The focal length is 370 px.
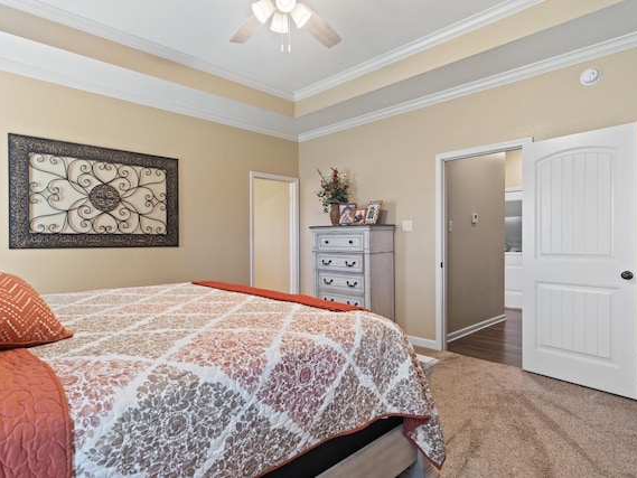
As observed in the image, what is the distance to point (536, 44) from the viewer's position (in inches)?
106

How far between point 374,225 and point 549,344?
5.94 feet

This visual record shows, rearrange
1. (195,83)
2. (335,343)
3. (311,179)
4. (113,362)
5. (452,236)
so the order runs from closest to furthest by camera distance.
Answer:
(113,362)
(335,343)
(195,83)
(452,236)
(311,179)

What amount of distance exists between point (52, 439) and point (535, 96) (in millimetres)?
3672

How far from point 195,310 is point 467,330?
3.59 meters

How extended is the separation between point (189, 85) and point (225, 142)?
87cm

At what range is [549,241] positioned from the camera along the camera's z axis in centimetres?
293

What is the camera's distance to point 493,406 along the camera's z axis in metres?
2.45

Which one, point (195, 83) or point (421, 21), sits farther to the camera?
point (195, 83)

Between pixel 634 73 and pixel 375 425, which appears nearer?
pixel 375 425

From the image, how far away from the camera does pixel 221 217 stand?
4.19 meters

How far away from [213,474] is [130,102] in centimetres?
352

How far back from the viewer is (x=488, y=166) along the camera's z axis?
4.66 m

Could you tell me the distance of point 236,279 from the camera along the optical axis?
14.2 feet

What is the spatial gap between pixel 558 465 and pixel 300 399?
4.94 feet

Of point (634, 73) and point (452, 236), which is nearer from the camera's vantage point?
point (634, 73)

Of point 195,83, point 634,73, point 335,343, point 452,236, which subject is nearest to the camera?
point 335,343

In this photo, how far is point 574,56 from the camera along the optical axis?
9.25ft

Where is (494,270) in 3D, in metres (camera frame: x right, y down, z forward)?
(2.32, 0.41, 4.84)

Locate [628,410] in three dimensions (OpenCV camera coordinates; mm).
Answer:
(2005, 1107, 2367)

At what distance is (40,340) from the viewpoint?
1.25 m

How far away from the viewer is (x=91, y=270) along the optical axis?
3.29 m

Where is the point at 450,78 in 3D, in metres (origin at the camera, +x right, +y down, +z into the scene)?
(1.18, -1.42, 3.26)
